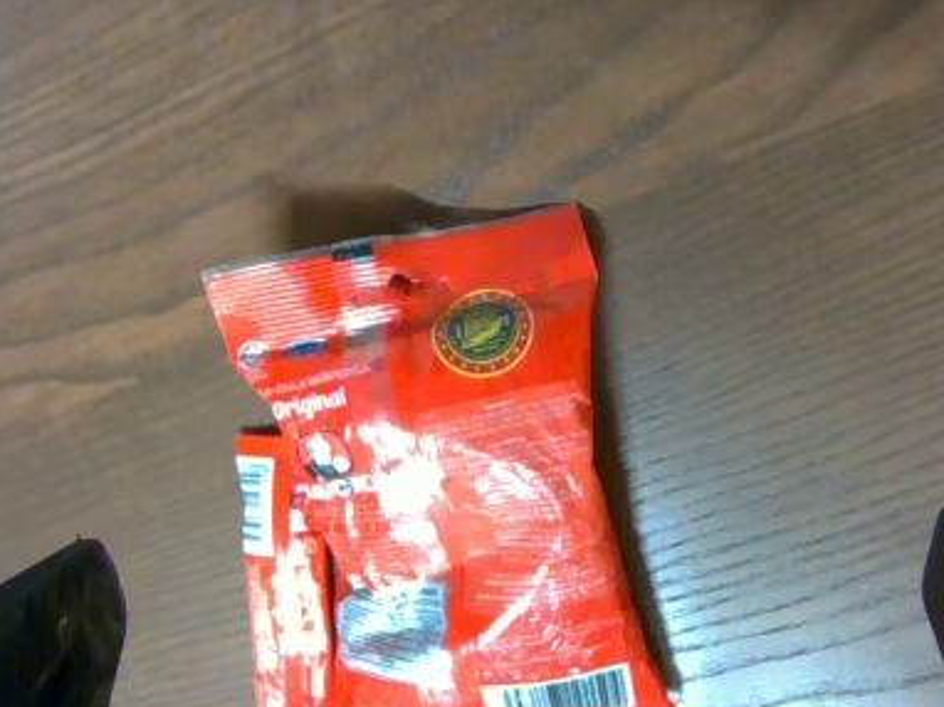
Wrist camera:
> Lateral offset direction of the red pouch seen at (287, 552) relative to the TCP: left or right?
For the red pouch seen at (287, 552), it's left.
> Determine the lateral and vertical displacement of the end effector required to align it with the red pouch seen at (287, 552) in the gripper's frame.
Move 7.3cm to the left and 11.8cm down.
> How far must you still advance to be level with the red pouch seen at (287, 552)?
13.8cm from the fingertips.
